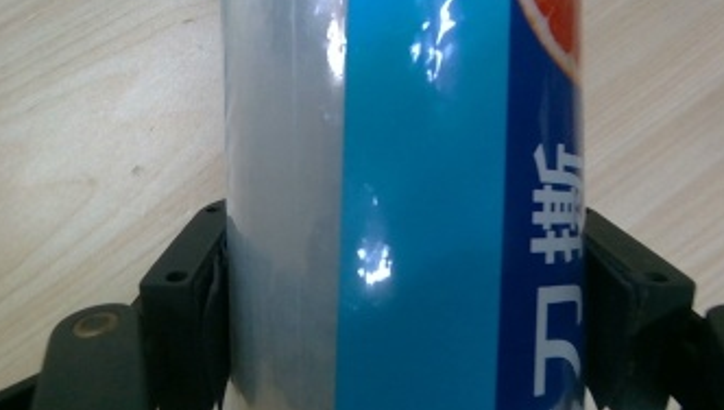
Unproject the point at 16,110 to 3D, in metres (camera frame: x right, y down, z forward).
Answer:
(-0.105, -0.029, 0.139)

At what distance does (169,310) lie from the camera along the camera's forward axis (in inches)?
2.70

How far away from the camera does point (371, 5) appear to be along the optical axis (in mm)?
61

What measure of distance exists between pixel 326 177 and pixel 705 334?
0.188 ft

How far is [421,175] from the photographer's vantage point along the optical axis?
0.063 meters

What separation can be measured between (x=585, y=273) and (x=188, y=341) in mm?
67

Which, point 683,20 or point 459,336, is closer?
point 459,336

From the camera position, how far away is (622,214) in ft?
0.644

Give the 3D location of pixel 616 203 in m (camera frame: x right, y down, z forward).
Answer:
(0.103, 0.000, 0.195)

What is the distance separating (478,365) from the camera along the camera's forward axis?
0.214 ft

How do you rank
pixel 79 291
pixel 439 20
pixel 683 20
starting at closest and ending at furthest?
1. pixel 439 20
2. pixel 79 291
3. pixel 683 20

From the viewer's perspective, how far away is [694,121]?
19.8 centimetres

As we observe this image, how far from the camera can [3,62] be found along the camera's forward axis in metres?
0.136

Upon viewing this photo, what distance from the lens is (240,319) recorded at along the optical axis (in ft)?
0.245

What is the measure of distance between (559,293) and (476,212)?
1.9 cm

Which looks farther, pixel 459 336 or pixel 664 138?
pixel 664 138

